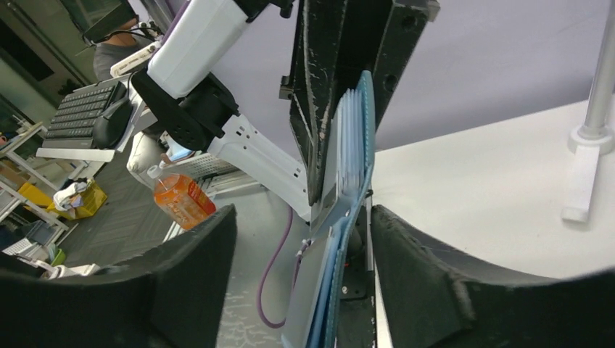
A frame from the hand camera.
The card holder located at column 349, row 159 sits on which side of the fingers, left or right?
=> right
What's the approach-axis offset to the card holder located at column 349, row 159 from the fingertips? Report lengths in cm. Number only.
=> 1.3
